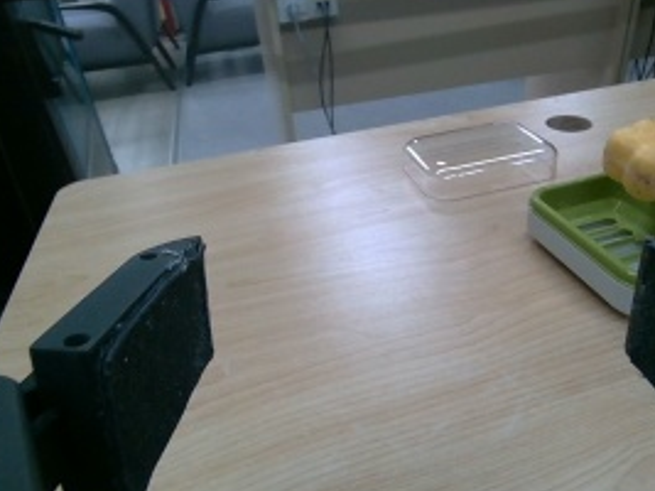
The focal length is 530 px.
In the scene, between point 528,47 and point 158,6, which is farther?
point 158,6

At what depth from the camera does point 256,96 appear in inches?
99.89

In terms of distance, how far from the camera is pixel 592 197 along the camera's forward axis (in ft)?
1.30

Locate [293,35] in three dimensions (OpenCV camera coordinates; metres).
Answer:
(-0.088, -0.557, 1.436)

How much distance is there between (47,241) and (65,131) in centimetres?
93.3

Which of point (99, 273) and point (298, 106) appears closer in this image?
point (99, 273)

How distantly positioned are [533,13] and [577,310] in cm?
138.4

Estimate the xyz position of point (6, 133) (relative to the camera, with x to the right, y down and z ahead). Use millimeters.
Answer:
(-687, -239, 1195)

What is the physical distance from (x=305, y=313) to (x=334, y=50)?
1.24m

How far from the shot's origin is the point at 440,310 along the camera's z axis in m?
0.35

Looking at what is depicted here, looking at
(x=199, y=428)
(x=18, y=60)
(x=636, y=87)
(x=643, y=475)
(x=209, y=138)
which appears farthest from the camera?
(x=209, y=138)

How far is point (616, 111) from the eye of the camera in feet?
1.95

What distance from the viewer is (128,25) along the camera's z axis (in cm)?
242.5

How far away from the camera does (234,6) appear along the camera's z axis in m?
2.42

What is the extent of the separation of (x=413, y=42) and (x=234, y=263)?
1.23 metres

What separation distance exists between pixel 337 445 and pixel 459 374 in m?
0.08

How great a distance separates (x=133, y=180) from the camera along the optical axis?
23.05 inches

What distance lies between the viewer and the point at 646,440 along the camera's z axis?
0.25 metres

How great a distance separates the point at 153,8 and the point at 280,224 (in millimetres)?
2479

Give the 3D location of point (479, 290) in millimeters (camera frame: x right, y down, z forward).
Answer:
(105, 31, 361)

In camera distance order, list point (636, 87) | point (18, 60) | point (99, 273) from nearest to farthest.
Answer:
point (99, 273) < point (636, 87) < point (18, 60)

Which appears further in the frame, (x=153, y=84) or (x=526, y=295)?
(x=153, y=84)

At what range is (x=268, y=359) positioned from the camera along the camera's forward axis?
33.4 cm
